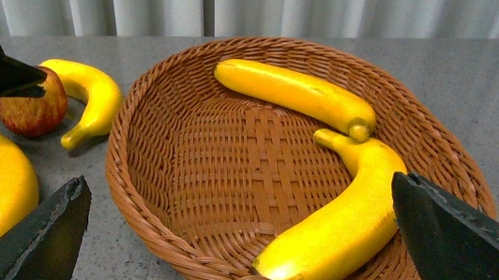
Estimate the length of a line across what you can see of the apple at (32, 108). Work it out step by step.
Real size ≈ 6.8 cm
Edge pixels: (7, 128), (62, 85)
Size in the image = sqrt((62 - 7)^2 + (128 - 85)^2) = 70 px
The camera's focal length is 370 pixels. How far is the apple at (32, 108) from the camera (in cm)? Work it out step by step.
Distance = focal length * real size / size in the image = 370 * 6.8 / 70 = 35.9 cm
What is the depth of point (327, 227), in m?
0.23
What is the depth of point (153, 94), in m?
0.36
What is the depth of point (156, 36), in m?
0.69
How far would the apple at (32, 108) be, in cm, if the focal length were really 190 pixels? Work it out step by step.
Distance = focal length * real size / size in the image = 190 * 6.8 / 70 = 18.5 cm
